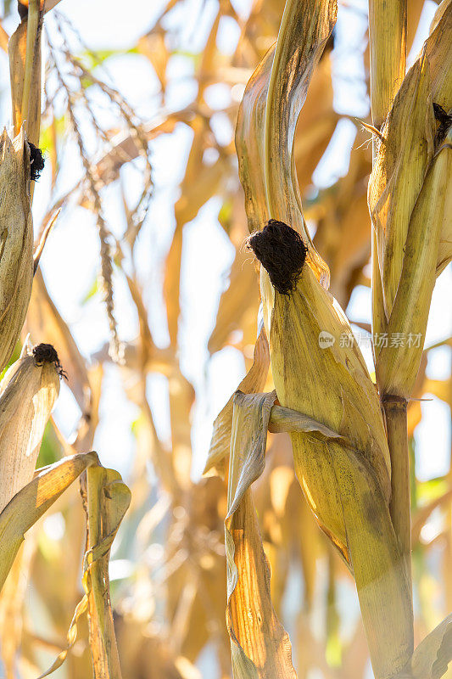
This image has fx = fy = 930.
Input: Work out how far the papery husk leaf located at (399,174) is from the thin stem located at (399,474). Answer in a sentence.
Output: I'd say 208 mm.
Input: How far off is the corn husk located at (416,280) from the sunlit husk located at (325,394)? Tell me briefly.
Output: 103 mm or so.
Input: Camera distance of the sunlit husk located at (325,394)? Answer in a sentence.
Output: That's 617 mm.
